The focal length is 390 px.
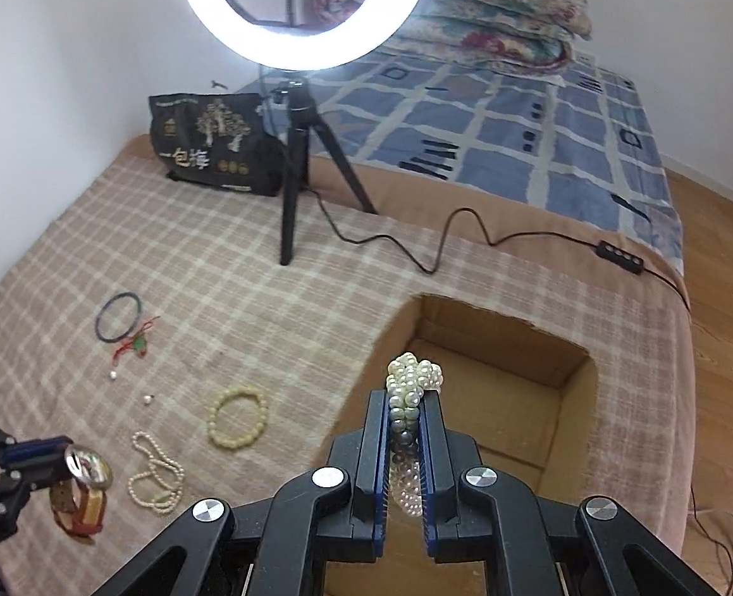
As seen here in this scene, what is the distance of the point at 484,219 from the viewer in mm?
470

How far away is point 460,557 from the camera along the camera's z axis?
66 millimetres

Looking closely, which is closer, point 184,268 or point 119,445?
point 119,445

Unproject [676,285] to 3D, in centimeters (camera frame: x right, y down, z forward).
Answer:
(41.1, -1.9, 39.9)

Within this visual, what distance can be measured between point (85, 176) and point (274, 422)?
622 mm

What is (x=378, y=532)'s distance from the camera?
0.069 m

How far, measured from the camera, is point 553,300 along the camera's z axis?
38.7cm

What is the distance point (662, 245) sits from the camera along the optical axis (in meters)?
0.462

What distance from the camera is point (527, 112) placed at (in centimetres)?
71.7

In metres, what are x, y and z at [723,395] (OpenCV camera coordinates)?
(0.820, 0.230, 0.597)

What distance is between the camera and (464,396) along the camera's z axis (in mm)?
323

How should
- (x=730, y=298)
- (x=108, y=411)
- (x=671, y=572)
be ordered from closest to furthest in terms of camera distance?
(x=671, y=572) < (x=108, y=411) < (x=730, y=298)

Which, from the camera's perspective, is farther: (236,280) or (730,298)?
(730,298)

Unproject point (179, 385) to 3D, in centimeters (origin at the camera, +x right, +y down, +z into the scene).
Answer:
(-18.7, 8.5, 34.8)

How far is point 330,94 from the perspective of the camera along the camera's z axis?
759 millimetres

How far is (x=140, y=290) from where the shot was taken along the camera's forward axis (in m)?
0.425

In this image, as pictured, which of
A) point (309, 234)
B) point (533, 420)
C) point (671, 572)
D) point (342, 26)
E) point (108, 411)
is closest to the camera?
point (671, 572)

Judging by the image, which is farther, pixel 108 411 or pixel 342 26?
pixel 108 411

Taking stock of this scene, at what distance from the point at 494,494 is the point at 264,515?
0.049 metres

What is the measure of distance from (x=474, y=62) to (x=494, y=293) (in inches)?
31.70

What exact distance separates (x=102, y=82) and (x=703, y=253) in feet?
5.279

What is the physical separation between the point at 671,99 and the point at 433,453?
161.1 centimetres

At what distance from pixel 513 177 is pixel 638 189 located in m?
0.256
